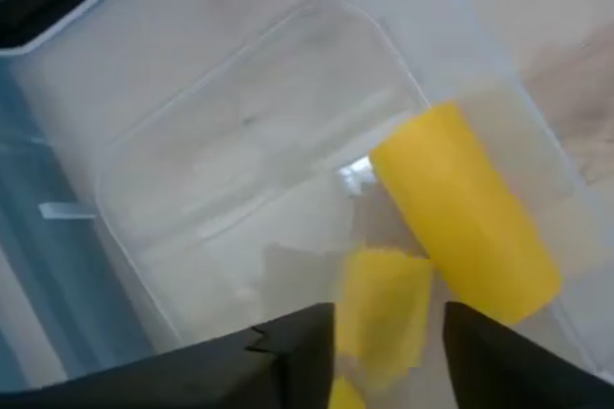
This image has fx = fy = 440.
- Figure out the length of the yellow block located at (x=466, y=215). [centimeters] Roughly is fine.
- I make the yellow block located at (x=466, y=215) about 6 cm.
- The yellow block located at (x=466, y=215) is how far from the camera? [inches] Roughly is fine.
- Roughly 5 in.
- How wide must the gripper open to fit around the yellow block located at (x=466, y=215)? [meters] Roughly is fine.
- About 0.03 m.
